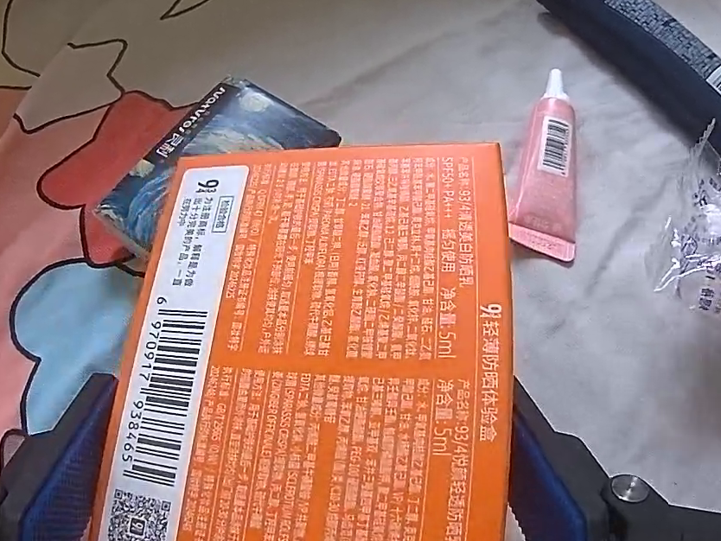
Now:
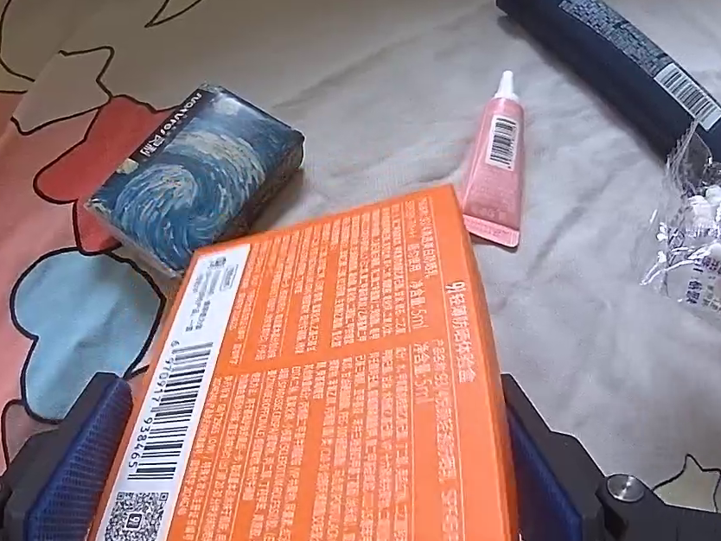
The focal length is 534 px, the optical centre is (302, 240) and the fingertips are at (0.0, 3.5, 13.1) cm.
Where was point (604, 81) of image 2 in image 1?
[653, 83]
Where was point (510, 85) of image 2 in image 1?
[559, 84]
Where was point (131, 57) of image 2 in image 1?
[146, 50]
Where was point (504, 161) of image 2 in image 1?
[558, 166]
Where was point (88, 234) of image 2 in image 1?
[97, 244]
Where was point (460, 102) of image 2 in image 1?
[505, 102]
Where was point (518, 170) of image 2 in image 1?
[572, 177]
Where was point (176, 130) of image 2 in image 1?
[197, 128]
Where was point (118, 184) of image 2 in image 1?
[130, 188]
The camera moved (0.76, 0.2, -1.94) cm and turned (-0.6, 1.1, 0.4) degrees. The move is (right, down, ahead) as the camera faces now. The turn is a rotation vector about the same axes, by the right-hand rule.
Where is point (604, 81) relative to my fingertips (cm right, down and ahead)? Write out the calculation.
Match in image 1: (653, 83)
Lens distortion: too large to triangulate
Estimated depth ≈ 19.6 cm
Right of the camera ≈ 13.1 cm
Down from the camera ≈ -6.9 cm
From the fingertips = (right, down, depth) - fingertips = (13.1, -6.9, 19.6) - (0.0, 3.5, 13.1) = (13.1, -10.4, 6.5) cm
Between the fingers? no
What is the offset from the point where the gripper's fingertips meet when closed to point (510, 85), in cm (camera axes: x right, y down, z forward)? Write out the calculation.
Match in image 1: (559, 84)
Lens distortion: too large to triangulate
Estimated depth ≈ 19.3 cm
Right of the camera ≈ 8.2 cm
Down from the camera ≈ -6.2 cm
From the fingertips = (right, down, depth) - fingertips = (8.2, -6.2, 19.3) - (0.0, 3.5, 13.1) = (8.2, -9.7, 6.2) cm
Between the fingers? no
